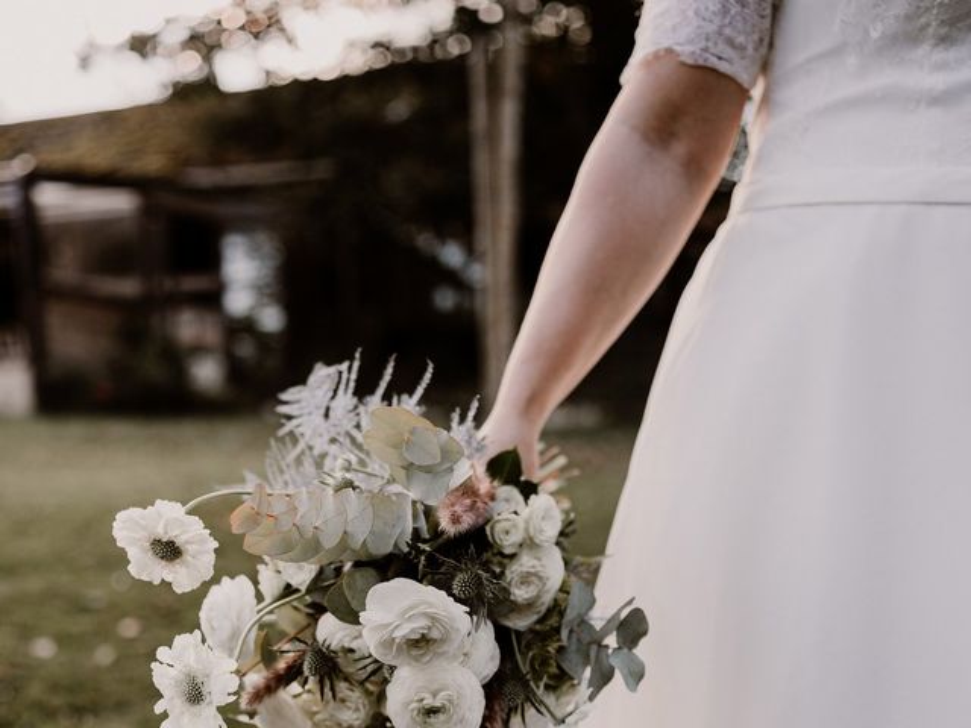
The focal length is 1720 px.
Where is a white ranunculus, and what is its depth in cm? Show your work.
Position in the image: (413, 624)
Opposite edges: (361, 613), (468, 633)
Apparent span = sqrt((468 - 361)**2 + (633 - 613)**2) = 109 px
Actual span ~ 6.7 cm
Depth = focal length * actual span / apparent span = 1720 * 6.7 / 109 = 105.7 cm
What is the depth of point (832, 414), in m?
1.182
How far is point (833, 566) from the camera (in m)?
1.155
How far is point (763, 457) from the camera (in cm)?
120.5
